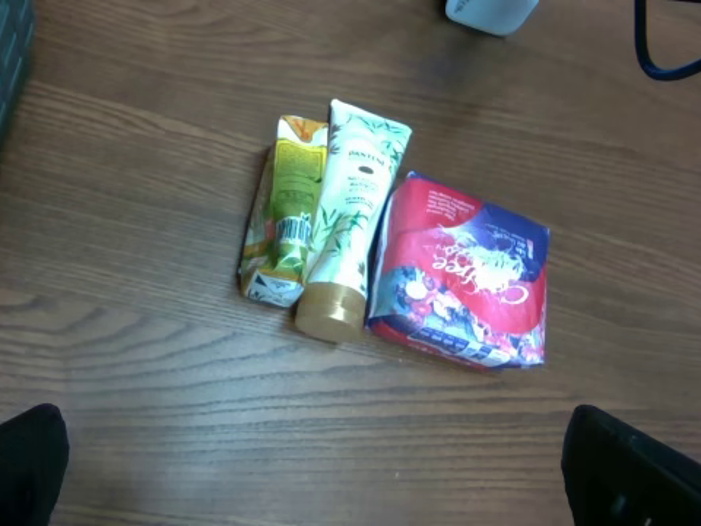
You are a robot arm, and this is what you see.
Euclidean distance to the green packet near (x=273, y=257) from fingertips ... 21.9 cm
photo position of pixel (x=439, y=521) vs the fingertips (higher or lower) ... lower
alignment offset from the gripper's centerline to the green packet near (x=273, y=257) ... 2.1 cm to the left, then 6.1 cm down
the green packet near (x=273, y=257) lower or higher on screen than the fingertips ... higher
